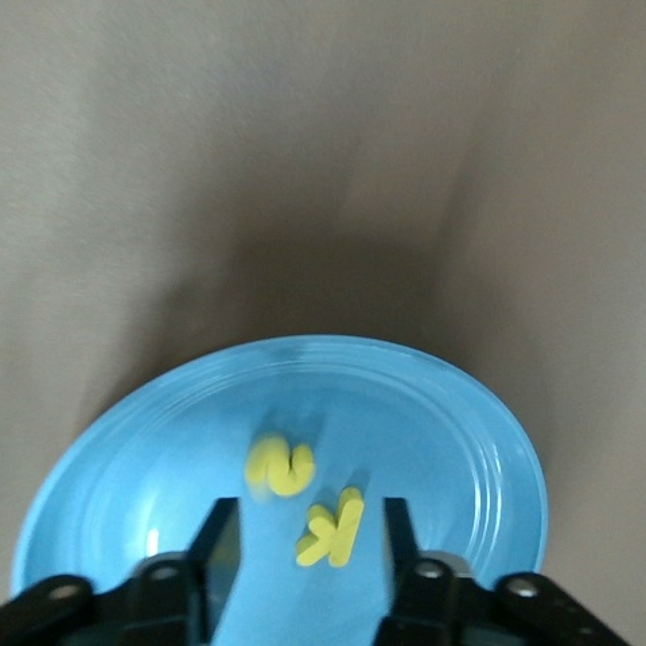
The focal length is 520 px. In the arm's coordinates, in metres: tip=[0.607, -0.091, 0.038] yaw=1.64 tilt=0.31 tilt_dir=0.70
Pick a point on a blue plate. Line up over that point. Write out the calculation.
Blue plate: pixel (395, 423)
Where the gripper would land: (298, 464)
Gap right in the image ~ 0.039 m
Gap up in the image ~ 0.009 m
Image right, in the arm's axes = (cos(yaw), sin(yaw)) = (cos(1.64), sin(1.64)) = (-0.069, 0.998)
Image up, in the arm's axes = (-sin(yaw), cos(yaw)) = (-0.998, -0.069)
Move = gap right * image right + gap up * image up = 0.039 * (-0.069, 0.998) + 0.009 * (-0.998, -0.069) = (-0.012, 0.038) m
Target = tip + move = (0.607, -0.091) + (-0.012, 0.038) = (0.595, -0.053) m
Length of the move = sqrt((-0.012)**2 + 0.038**2) = 0.040 m
Lined up to begin with (within 0.02 m)? 0.040 >= 0.02, so no
